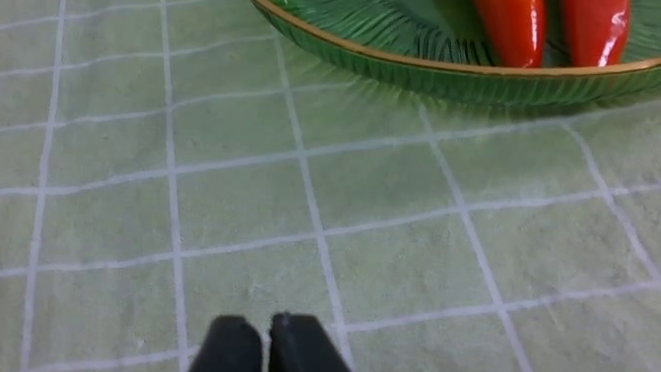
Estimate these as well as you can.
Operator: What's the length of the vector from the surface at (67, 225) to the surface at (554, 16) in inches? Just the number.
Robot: 8
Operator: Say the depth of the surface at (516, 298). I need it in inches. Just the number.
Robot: 11
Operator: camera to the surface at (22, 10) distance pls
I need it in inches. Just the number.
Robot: 16
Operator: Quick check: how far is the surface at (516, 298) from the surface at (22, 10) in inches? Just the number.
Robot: 10
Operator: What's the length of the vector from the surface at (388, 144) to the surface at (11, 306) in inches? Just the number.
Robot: 6
